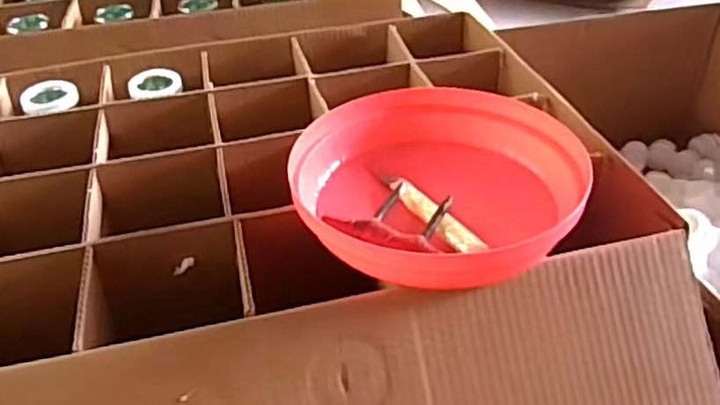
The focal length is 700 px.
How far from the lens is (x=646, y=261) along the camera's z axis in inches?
20.78

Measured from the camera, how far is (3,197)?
2.093ft

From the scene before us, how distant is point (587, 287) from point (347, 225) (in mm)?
184

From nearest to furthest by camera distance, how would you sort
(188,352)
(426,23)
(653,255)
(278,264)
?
1. (188,352)
2. (653,255)
3. (278,264)
4. (426,23)

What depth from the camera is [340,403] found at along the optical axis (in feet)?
1.58

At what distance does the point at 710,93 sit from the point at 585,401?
32.58 inches

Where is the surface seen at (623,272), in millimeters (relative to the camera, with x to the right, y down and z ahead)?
(198, 52, 525)

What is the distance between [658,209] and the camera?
0.57 meters

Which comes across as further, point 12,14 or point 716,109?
point 716,109

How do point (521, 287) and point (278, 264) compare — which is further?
point (278, 264)

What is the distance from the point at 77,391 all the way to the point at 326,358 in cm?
16.6

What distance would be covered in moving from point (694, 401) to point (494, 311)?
0.555ft

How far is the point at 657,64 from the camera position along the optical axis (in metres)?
1.24

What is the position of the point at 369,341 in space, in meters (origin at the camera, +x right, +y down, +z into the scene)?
(0.006, 0.097, 0.488)

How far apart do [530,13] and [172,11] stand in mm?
1559

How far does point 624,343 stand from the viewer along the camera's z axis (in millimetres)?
522

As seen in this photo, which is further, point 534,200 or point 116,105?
point 116,105

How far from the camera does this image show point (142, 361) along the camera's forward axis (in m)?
0.47

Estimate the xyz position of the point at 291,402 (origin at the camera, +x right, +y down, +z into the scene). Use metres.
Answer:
(-0.046, 0.136, 0.477)

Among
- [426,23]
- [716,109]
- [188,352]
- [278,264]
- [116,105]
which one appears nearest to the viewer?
[188,352]

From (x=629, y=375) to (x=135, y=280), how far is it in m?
0.39

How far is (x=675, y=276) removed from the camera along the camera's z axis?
52.9 centimetres

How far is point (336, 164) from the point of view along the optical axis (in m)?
0.60
